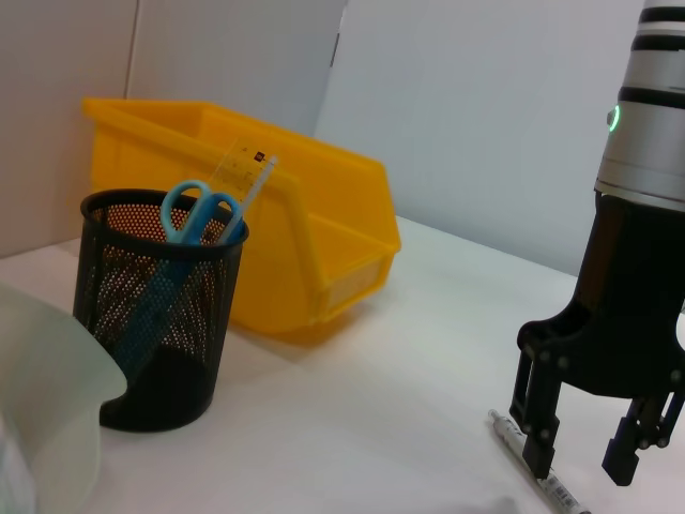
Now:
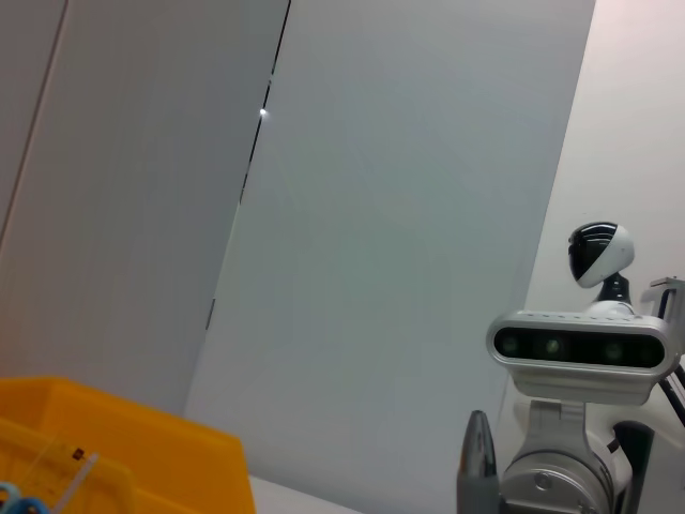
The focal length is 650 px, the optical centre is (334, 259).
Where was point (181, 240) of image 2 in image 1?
out of view
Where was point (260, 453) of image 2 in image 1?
hidden
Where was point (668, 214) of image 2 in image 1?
out of view
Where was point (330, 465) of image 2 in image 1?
[451, 203]
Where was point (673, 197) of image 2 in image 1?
out of view
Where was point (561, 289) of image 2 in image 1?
out of view
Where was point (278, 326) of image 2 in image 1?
[405, 63]
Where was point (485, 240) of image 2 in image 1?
out of view
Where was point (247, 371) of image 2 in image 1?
[372, 110]
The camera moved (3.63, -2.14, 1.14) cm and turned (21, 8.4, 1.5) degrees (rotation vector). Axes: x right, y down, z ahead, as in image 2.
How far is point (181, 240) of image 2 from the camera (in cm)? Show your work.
Same point in image 1: out of view, so can't triangulate
Depth ≈ 77.1 cm
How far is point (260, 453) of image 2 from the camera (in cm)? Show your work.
Same point in image 1: hidden, so can't triangulate
Depth ≈ 85.8 cm
